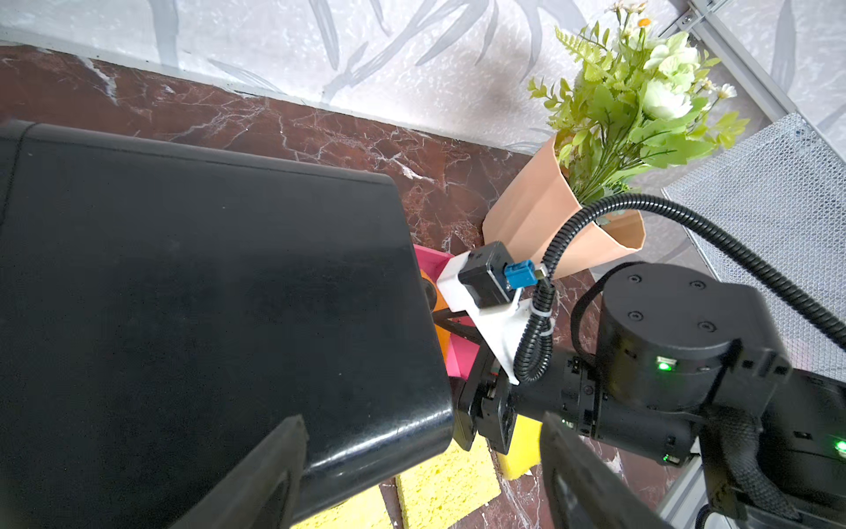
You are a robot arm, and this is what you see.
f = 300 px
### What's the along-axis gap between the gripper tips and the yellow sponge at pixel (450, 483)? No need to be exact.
Something like 5 inches.

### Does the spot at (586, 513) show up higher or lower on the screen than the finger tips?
In the frame, the spot at (586, 513) appears lower than the finger tips.

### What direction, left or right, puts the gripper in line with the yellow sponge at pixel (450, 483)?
Right!

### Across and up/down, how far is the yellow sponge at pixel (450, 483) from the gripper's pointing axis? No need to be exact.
Move the gripper 1 inch right and 10 inches down.

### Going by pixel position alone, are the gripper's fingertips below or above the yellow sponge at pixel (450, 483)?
In the picture, the gripper's fingertips are above the yellow sponge at pixel (450, 483).

